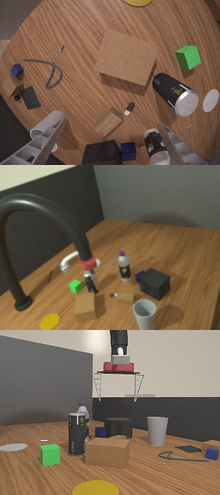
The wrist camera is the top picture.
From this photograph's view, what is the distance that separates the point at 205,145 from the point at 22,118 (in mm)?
883

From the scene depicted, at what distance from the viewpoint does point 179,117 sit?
1.042 feet

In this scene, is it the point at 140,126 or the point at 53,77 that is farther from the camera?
the point at 140,126

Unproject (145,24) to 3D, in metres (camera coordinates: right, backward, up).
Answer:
(0.088, -0.240, 0.141)

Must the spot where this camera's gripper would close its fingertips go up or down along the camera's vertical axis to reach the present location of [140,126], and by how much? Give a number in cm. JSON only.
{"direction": "down", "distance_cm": 9.3}

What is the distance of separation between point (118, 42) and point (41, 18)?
0.236 meters

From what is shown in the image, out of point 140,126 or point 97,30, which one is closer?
point 97,30

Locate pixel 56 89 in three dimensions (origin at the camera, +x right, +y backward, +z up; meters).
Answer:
(-0.152, -0.298, -0.019)

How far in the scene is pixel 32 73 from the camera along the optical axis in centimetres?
28.6

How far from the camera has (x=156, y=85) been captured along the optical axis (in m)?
0.246

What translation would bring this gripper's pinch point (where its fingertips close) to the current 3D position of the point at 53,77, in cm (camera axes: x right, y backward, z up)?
(-16.0, -16.9, 6.1)

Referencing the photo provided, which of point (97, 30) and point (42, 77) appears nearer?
point (97, 30)

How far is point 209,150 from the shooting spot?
400mm

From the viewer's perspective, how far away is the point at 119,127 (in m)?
0.331

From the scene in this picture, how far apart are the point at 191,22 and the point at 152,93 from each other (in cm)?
23.9

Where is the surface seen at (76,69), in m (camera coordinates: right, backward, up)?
(-0.086, -0.280, 0.033)

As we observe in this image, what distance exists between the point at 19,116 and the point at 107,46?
1.450 feet

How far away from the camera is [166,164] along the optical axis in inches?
7.94

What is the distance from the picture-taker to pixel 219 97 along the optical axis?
0.293m

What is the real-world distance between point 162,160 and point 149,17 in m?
0.359

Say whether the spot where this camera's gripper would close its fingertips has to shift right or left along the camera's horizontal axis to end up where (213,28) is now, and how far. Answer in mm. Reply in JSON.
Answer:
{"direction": "right", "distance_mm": 332}

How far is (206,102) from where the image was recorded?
0.296 metres

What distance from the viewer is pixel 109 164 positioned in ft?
0.886

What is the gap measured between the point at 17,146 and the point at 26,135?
73 mm

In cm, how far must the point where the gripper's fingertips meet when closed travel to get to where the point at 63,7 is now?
29.4
